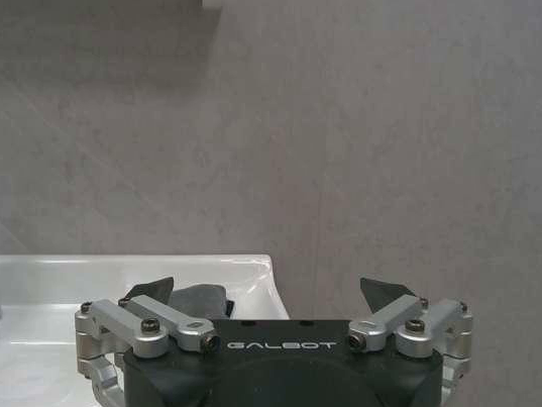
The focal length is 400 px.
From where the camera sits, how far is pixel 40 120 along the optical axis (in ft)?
1.740

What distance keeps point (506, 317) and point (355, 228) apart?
0.357m

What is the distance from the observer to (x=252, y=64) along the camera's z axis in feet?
1.869

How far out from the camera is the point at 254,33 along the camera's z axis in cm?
56.1

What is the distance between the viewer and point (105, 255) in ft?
1.929

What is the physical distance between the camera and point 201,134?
1.894ft

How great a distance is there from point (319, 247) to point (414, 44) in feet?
1.145

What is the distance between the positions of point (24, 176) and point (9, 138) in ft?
0.182

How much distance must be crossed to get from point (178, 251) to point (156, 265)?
0.039 meters

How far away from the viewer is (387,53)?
60.5 centimetres

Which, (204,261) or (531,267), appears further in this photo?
(531,267)

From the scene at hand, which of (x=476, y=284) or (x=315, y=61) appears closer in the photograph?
(x=315, y=61)

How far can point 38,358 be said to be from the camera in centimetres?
47.4

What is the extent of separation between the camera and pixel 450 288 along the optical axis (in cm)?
72.0

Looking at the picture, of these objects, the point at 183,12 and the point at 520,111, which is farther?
the point at 520,111

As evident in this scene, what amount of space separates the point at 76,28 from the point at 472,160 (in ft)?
2.110

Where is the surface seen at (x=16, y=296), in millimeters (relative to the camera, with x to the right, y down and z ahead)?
(-366, 134, 547)

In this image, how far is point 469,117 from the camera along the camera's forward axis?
65.5 centimetres

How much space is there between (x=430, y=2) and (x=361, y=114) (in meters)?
0.195

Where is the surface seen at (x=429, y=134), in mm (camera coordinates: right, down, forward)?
(255, -111, 648)

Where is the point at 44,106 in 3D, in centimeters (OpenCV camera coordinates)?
(-31.6, -13.5, 52.7)
